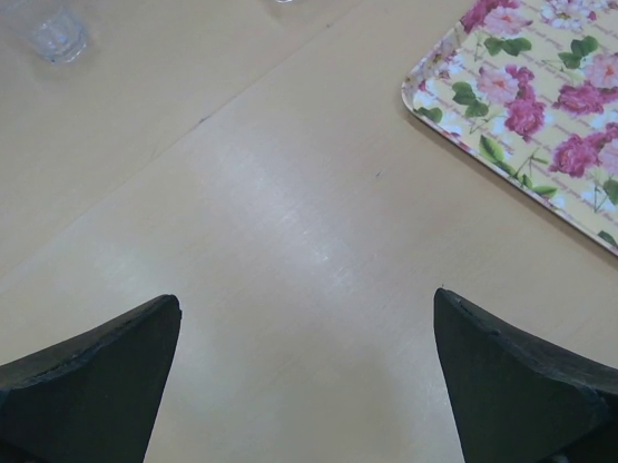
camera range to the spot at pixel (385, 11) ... 39.1 cm
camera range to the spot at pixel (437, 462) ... 27.5 cm
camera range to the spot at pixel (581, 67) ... 34.5 cm
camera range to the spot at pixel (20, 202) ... 37.8 cm
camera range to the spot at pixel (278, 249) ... 33.5 cm
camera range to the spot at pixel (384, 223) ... 33.0 cm
